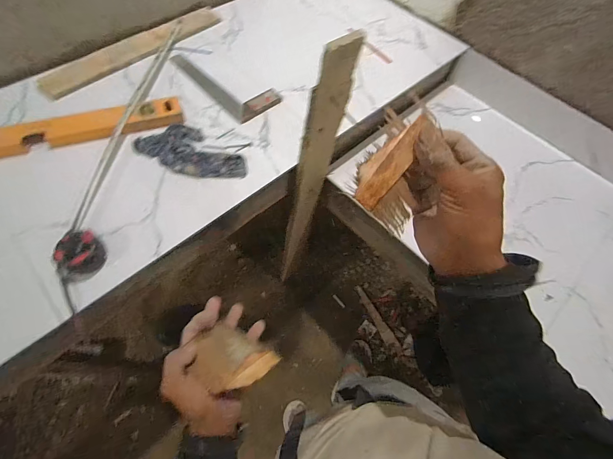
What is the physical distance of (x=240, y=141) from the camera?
0.680 metres

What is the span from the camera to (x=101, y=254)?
0.531m

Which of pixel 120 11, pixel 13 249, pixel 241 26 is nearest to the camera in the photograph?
pixel 13 249

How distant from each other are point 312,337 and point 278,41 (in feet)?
3.800

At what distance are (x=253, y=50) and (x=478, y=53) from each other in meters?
0.662

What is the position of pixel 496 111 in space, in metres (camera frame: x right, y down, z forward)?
(0.585, -0.363, 0.968)

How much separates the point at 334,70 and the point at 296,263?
1.058 meters

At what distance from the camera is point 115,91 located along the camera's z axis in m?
0.736

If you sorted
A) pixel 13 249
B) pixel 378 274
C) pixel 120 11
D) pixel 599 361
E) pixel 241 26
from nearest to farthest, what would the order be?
1. pixel 13 249
2. pixel 599 361
3. pixel 120 11
4. pixel 241 26
5. pixel 378 274

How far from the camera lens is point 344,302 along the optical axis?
4.677ft

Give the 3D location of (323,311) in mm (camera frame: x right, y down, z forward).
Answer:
(74, 383, 1424)

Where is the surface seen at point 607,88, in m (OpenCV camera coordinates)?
(0.754, -0.354, 0.795)

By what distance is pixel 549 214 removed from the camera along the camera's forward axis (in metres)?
0.801

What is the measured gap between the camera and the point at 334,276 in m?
1.452

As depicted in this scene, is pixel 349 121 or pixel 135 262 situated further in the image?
pixel 349 121

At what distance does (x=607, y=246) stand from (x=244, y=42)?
106.8 cm

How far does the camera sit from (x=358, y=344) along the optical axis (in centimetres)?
136.6

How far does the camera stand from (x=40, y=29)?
0.706m

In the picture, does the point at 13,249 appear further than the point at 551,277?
No

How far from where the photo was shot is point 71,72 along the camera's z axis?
27.39 inches

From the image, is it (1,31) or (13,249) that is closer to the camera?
(13,249)

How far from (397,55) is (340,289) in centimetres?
95.8

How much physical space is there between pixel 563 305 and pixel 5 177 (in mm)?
1233
